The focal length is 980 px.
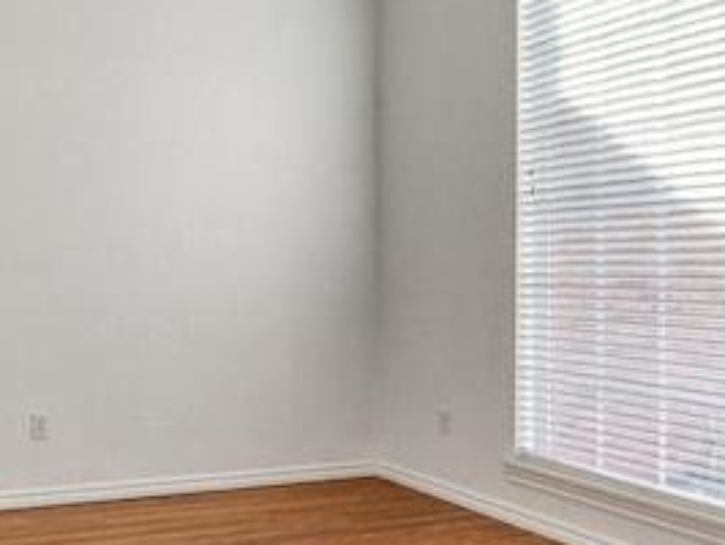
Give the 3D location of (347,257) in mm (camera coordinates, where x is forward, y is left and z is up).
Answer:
(5456, 104, 85)

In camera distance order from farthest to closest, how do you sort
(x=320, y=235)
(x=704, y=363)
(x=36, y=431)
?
(x=320, y=235) > (x=36, y=431) > (x=704, y=363)

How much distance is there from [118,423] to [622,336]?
2.34 metres

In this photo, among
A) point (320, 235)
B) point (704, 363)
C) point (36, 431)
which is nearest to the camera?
point (704, 363)

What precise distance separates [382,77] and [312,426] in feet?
6.40

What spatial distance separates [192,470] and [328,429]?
820mm

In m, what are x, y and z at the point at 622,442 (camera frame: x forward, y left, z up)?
(4.18, -1.00, -0.67)

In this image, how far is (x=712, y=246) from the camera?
3.80 meters

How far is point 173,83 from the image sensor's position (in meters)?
4.88

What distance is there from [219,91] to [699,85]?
2279mm

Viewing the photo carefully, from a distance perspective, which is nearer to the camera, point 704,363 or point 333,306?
point 704,363

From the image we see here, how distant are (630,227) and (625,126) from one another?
40 cm

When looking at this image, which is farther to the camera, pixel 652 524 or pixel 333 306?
pixel 333 306

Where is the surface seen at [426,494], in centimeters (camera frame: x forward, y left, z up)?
(513, -29, -112)

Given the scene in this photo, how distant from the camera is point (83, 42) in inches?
181

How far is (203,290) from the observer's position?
16.3ft

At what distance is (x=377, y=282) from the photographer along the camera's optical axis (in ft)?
18.2

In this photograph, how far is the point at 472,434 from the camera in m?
4.91

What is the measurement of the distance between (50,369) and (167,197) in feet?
3.42

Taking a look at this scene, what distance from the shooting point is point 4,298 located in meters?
4.42

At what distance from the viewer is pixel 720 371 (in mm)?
3781

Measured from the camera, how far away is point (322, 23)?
5.35 metres

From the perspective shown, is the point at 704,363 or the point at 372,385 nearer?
the point at 704,363
